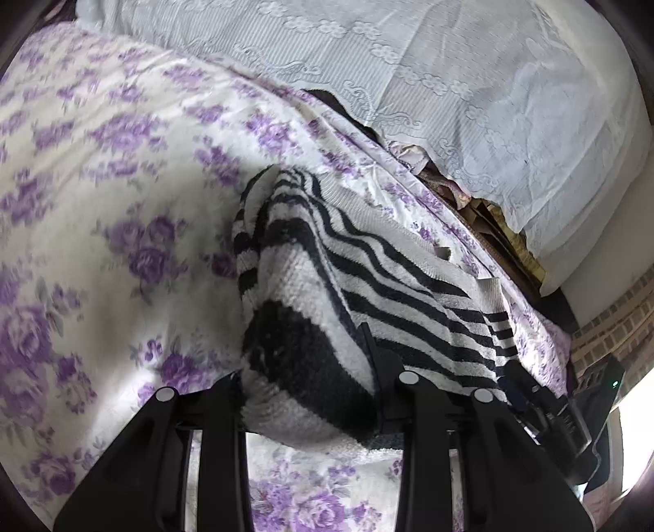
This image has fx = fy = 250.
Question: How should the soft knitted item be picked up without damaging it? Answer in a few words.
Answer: Grip a fold gently, without snagging

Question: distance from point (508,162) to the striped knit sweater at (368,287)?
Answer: 49.6 cm

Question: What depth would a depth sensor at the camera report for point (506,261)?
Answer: 57.3 cm

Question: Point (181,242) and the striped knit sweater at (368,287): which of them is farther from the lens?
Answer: the striped knit sweater at (368,287)

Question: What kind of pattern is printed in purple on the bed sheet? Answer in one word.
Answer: Floral

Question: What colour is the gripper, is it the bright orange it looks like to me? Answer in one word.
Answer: Black

